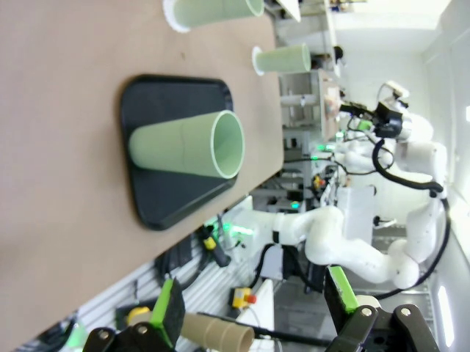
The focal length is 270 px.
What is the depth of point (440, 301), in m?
2.824
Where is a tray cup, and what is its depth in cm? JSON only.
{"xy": [186, 143], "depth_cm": 32.0}
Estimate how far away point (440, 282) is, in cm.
311.8
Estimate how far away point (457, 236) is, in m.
2.868
